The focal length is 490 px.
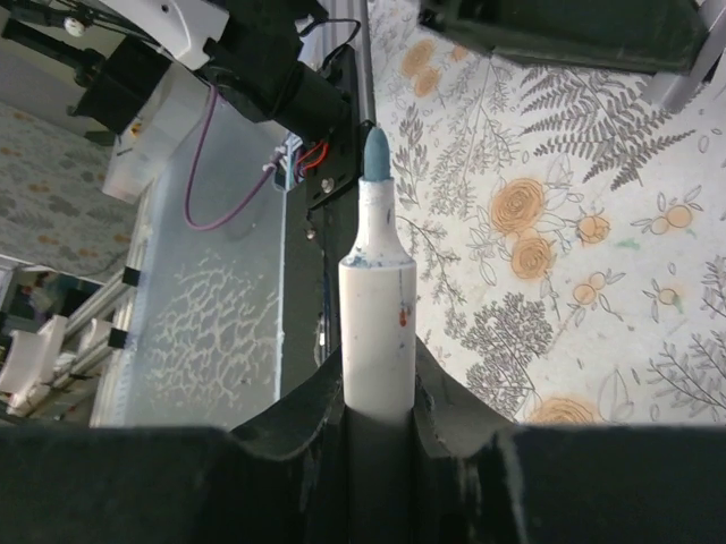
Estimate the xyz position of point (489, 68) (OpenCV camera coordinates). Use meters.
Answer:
(0.100, -0.160, 0.383)

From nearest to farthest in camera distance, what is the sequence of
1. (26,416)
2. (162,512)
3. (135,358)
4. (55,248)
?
(162,512) → (135,358) → (26,416) → (55,248)

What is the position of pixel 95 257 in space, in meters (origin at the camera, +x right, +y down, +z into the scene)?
(-1.151, -0.060, 2.160)

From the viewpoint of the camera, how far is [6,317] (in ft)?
6.140

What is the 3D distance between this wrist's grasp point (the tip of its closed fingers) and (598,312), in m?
0.162

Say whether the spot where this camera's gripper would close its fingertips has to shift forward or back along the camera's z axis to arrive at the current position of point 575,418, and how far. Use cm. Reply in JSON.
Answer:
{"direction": "forward", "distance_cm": 9.7}

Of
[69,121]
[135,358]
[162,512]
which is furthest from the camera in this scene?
[69,121]

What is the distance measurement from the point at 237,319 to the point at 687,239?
1.375 ft

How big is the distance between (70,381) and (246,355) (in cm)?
51.6

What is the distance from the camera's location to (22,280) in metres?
2.000

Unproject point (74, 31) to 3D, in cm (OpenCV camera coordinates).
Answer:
(-67.6, -56.5, 117.7)

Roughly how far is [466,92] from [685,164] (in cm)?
18.8

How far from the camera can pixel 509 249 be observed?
0.311m

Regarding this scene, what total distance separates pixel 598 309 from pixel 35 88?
2.672 metres

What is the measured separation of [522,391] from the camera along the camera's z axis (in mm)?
273

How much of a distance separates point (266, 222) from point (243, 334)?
130 mm

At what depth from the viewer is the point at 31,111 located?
2.239m

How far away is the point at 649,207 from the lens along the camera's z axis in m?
0.256

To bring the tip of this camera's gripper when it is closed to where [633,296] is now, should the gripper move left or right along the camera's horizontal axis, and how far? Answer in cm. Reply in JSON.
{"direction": "right", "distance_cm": 13.4}

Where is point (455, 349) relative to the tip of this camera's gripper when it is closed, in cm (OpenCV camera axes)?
(5.4, 3.0, 16.6)

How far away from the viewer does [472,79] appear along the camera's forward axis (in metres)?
0.393

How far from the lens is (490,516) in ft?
0.130

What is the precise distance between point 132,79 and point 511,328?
2.606 feet

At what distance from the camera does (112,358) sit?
2.491 ft

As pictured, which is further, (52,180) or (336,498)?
(52,180)

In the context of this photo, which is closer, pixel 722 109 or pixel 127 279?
pixel 722 109

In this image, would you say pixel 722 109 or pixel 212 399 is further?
pixel 212 399
